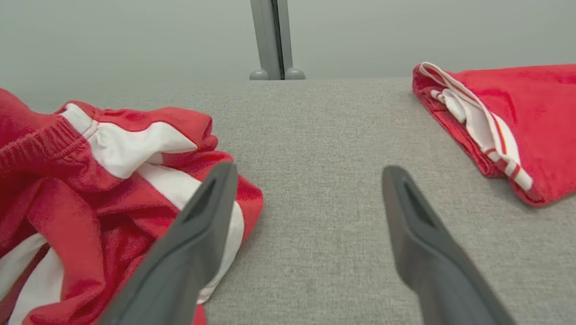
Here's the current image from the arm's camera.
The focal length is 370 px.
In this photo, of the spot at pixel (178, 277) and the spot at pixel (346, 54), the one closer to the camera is the spot at pixel (178, 277).
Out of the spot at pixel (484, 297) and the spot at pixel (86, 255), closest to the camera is the spot at pixel (484, 297).
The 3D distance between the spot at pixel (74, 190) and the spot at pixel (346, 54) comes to 23 inches.
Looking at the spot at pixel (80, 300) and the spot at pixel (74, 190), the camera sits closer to the spot at pixel (80, 300).
